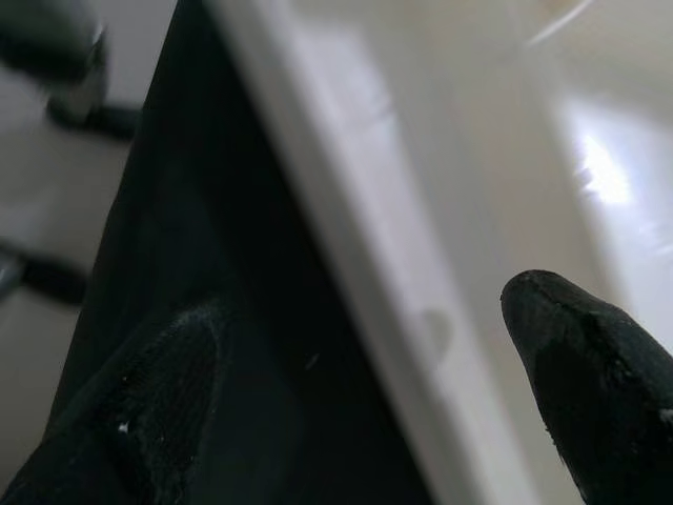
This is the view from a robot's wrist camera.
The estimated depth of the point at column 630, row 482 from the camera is 2.4 inches.
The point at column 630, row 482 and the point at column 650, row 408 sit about 0.5 inches from each other.
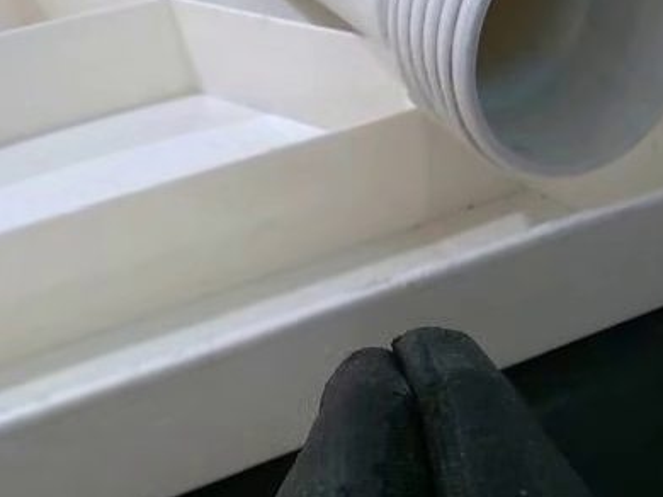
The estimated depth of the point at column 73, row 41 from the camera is 8.9 inches.
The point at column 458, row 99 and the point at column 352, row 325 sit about 1.7 inches from each other.
